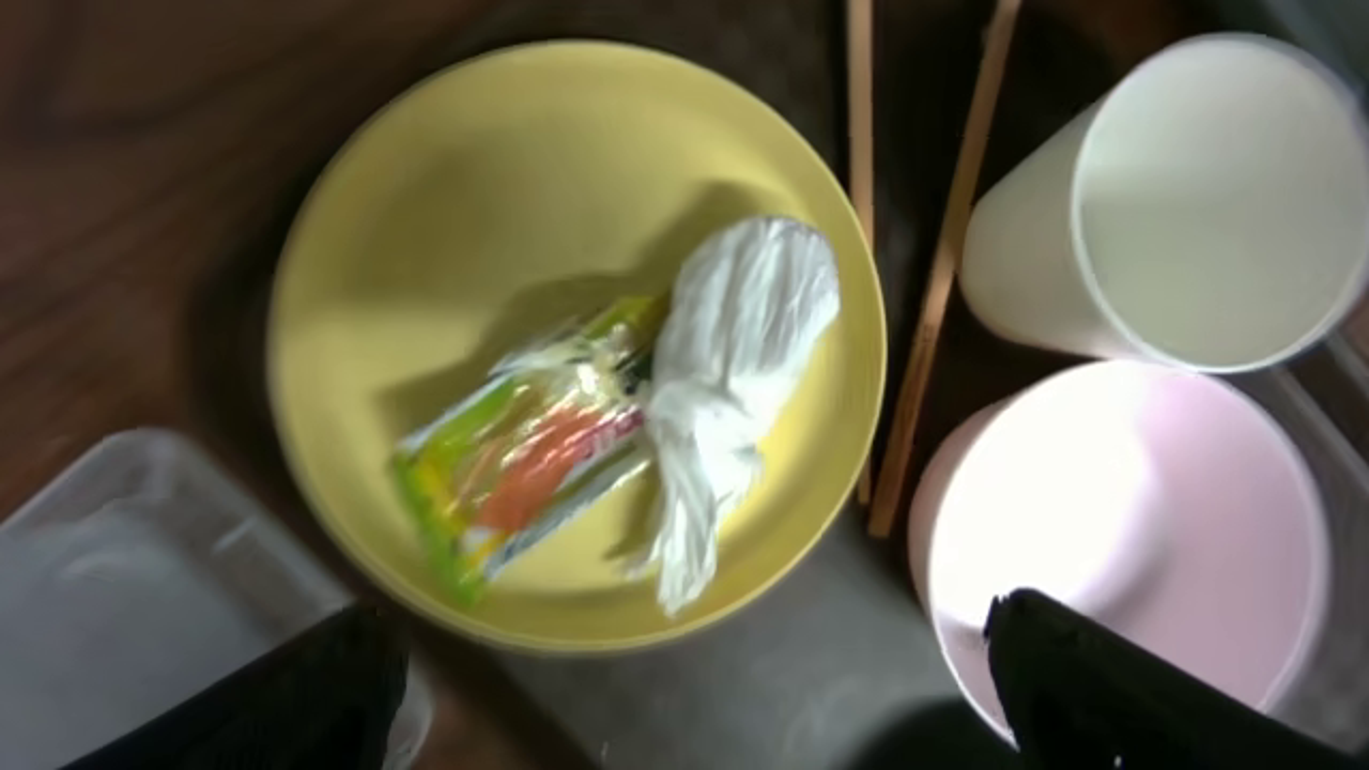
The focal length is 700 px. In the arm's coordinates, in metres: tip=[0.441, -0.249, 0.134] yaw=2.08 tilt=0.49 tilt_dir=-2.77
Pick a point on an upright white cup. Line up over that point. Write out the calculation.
Upright white cup: at (1198, 204)
Going straight down, the gripper lands at: (658, 509)
Offset right in the image ≈ 0.145 m
Offset up in the image ≈ 0.087 m
Image right, in the arm's axes = (cos(yaw), sin(yaw)) = (cos(2.08), sin(2.08)) = (-0.487, 0.873)
Image up, in the arm's axes = (-sin(yaw), cos(yaw)) = (-0.873, -0.487)
Move = offset right × image right + offset up × image up = 0.145 × (-0.487, 0.873) + 0.087 × (-0.873, -0.487) = (-0.147, 0.084) m
Target = tip + move = (0.441, -0.249) + (-0.147, 0.084) = (0.294, -0.165) m
Length of the move = √((-0.147)² + 0.084²) = 0.169 m
Lined up to begin with (within 0.02 m)? 0.169 ≥ 0.02, so no
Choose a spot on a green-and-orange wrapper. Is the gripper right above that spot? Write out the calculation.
Green-and-orange wrapper: at (525, 454)
Going straight down, the gripper lands at: (658, 509)
Offset right in the image ≈ -0.040 m
Offset up in the image ≈ 0.016 m
Image right, in the arm's axes = (cos(yaw), sin(yaw)) = (cos(2.08), sin(2.08)) = (-0.487, 0.873)
Image up, in the arm's axes = (-sin(yaw), cos(yaw)) = (-0.873, -0.487)
Move = offset right × image right + offset up × image up = -0.040 × (-0.487, 0.873) + 0.016 × (-0.873, -0.487) = (0.006, -0.043) m
Target = tip + move = (0.441, -0.249) + (0.006, -0.043) = (0.447, -0.292) m
Length of the move = √(0.006² + (-0.043)²) = 0.043 m
Lined up (within 0.02 m)? 0.043 ≥ 0.02, so no
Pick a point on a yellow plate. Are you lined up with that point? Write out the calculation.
Yellow plate: at (482, 223)
Going straight down, the gripper lands at: (658, 509)
Offset right in the image ≈ -0.058 m
Offset up in the image ≈ 0.089 m
Image right, in the arm's axes = (cos(yaw), sin(yaw)) = (cos(2.08), sin(2.08)) = (-0.487, 0.873)
Image up, in the arm's axes = (-sin(yaw), cos(yaw)) = (-0.873, -0.487)
Move = offset right × image right + offset up × image up = -0.058 × (-0.487, 0.873) + 0.089 × (-0.873, -0.487) = (-0.049, -0.094) m
Target = tip + move = (0.441, -0.249) + (-0.049, -0.094) = (0.392, -0.343) m
Length of the move = √((-0.049)² + (-0.094)²) = 0.106 m
Lined up (within 0.02 m)? 0.106 ≥ 0.02, so no
